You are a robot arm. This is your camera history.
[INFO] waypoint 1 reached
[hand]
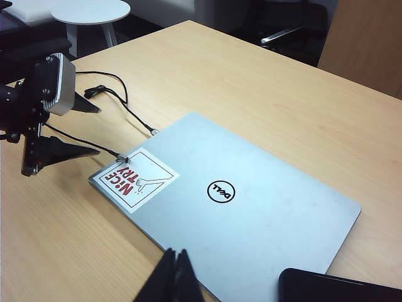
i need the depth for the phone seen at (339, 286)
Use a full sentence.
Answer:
The phone seen at (339, 286) appears at a camera distance of 31.2 cm.
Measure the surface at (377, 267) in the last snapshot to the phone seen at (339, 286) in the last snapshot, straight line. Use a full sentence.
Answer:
Measured point to point, the surface at (377, 267) in the last snapshot and the phone seen at (339, 286) in the last snapshot are 8.2 cm apart.
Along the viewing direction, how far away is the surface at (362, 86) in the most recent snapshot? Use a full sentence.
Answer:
The surface at (362, 86) in the most recent snapshot lies at roughly 68.0 cm from the camera.
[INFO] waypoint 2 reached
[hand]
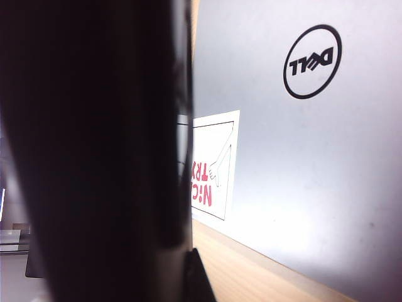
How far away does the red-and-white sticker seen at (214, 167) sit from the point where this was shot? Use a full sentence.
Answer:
The camera depth at the red-and-white sticker seen at (214, 167) is 24.1 cm.
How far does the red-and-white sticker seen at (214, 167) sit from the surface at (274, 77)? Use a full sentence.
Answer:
Measured point to point, the surface at (274, 77) and the red-and-white sticker seen at (214, 167) are 9.2 cm apart.
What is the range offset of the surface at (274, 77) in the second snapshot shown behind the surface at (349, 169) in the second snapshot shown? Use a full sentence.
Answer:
The surface at (274, 77) in the second snapshot shown sits deeper in the scene than the surface at (349, 169) in the second snapshot shown, by 5.2 cm.
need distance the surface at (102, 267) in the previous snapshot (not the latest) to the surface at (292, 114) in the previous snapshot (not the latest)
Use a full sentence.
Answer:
The distance separating the surface at (102, 267) in the previous snapshot (not the latest) and the surface at (292, 114) in the previous snapshot (not the latest) is roughly 44.3 cm.
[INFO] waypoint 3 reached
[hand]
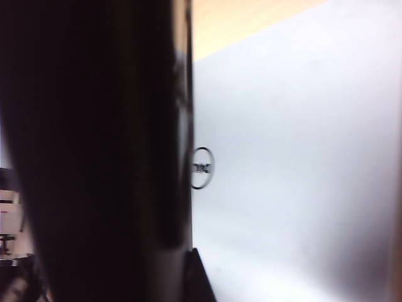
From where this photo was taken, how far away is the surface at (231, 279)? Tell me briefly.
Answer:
The surface at (231, 279) is at a depth of 21.6 cm.
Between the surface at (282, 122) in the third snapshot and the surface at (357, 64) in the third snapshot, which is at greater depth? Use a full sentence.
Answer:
When the surface at (282, 122) in the third snapshot and the surface at (357, 64) in the third snapshot are compared by camera distance, the farther is the surface at (282, 122) in the third snapshot.
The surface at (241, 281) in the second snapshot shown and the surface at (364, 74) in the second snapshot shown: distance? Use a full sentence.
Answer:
In the real scene, the surface at (241, 281) in the second snapshot shown and the surface at (364, 74) in the second snapshot shown are separated by 17.2 cm, point to point.
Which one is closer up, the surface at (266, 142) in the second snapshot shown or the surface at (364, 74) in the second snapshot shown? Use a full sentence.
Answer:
For the surface at (266, 142) in the second snapshot shown versus the surface at (364, 74) in the second snapshot shown, closer to the camera is the surface at (364, 74) in the second snapshot shown.
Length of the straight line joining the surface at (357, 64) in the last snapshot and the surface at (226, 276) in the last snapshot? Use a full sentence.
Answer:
A straight line from the surface at (357, 64) in the last snapshot to the surface at (226, 276) in the last snapshot would be 17.2 cm long.
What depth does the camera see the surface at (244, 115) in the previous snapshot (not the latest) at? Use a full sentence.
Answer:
The surface at (244, 115) in the previous snapshot (not the latest) sits 20.9 cm from the camera.
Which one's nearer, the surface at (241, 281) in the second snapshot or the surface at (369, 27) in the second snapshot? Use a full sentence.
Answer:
Looking at the surface at (241, 281) in the second snapshot and the surface at (369, 27) in the second snapshot, the camera sits closer to the surface at (369, 27) in the second snapshot.
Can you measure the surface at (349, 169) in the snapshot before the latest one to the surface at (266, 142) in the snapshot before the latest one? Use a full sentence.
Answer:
Measured in 3D, the distance from the surface at (349, 169) in the snapshot before the latest one to the surface at (266, 142) in the snapshot before the latest one is 6.0 cm.
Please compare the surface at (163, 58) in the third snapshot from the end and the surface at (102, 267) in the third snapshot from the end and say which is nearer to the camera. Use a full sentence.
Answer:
Of the surface at (163, 58) in the third snapshot from the end and the surface at (102, 267) in the third snapshot from the end, the shallower in depth is the surface at (102, 267) in the third snapshot from the end.
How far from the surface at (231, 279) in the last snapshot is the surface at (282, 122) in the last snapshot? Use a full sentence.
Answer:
The actual distance between the surface at (282, 122) in the last snapshot and the surface at (231, 279) in the last snapshot is close to 12.3 cm.
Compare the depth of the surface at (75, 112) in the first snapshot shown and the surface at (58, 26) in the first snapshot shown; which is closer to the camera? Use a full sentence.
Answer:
The surface at (75, 112) in the first snapshot shown and the surface at (58, 26) in the first snapshot shown differ in depth, and the closer of them is the surface at (75, 112) in the first snapshot shown.
